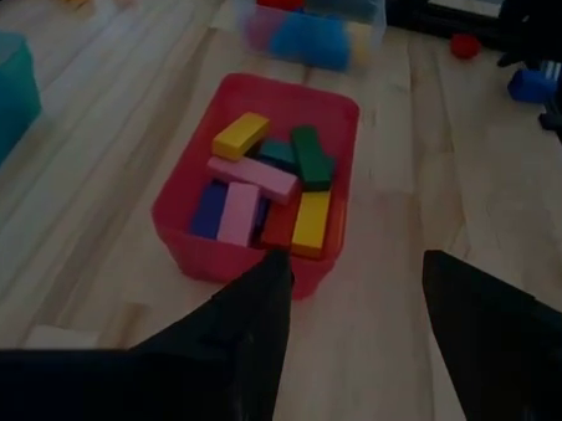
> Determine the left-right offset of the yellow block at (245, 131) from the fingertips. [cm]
From here, 8.2 cm left.
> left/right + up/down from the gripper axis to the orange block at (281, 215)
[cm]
The gripper should go 4.7 cm left and 7.1 cm down.
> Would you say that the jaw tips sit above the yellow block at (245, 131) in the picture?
Nope.
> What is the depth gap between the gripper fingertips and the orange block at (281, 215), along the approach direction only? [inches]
Close to 8.5 in.
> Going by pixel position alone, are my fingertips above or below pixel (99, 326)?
The fingertips appear above pixel (99, 326) in the image.
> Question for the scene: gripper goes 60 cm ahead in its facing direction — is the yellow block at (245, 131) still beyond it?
nope
